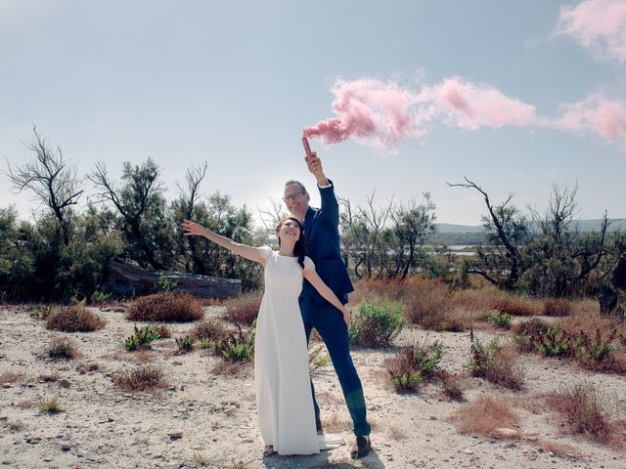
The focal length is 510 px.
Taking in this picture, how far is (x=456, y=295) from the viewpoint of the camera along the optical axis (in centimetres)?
1359

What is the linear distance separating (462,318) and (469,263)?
40.3 feet

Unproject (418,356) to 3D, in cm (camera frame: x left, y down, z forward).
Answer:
(-135, 156, 648)

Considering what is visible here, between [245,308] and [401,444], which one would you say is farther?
[245,308]

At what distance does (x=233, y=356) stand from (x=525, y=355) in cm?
444

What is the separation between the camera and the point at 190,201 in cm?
2056

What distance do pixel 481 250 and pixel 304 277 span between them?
759 inches

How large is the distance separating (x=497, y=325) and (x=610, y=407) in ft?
17.5

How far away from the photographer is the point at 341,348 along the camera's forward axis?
399 centimetres

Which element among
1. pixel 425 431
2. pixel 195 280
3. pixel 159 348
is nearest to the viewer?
pixel 425 431

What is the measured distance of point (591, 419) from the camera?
182 inches

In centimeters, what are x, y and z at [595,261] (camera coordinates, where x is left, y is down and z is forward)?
(-1081, 103, 1939)

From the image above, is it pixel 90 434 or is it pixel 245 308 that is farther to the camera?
pixel 245 308

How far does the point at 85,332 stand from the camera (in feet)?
30.5

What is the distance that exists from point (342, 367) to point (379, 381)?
248cm

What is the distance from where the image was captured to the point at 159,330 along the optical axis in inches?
357

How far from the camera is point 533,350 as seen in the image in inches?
312

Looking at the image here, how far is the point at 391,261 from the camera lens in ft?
74.9

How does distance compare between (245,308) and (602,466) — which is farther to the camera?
(245,308)

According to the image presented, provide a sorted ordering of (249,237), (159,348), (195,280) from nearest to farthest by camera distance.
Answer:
(159,348), (195,280), (249,237)

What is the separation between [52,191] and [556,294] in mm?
18010

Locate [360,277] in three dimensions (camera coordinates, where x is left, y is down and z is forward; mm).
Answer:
(-1990, 1785, 21234)

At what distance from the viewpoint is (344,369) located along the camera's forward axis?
157 inches
